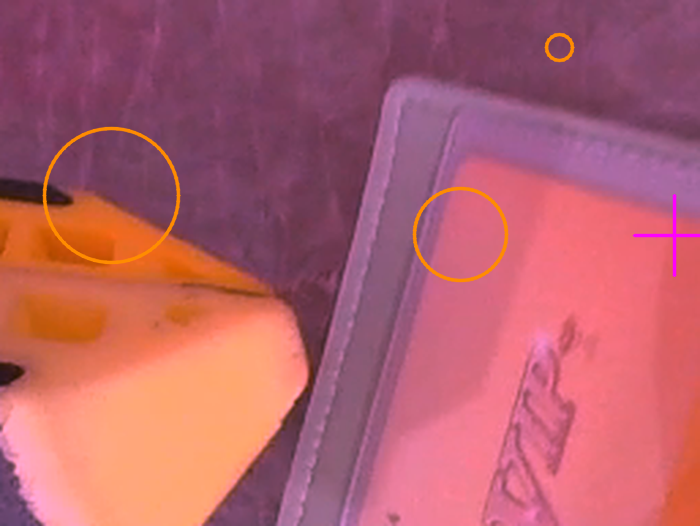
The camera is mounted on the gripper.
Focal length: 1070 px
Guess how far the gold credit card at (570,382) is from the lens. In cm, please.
15.1 cm

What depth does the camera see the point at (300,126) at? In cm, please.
20.0 cm

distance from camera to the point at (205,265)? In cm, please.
14.3 cm

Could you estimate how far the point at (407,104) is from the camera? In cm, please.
18.2 cm

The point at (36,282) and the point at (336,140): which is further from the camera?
The point at (336,140)

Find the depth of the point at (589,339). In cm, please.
14.9 cm

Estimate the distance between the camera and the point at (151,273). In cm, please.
14.0 cm

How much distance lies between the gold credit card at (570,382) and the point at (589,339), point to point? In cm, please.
0.7 cm

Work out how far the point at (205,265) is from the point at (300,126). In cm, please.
6.3 cm

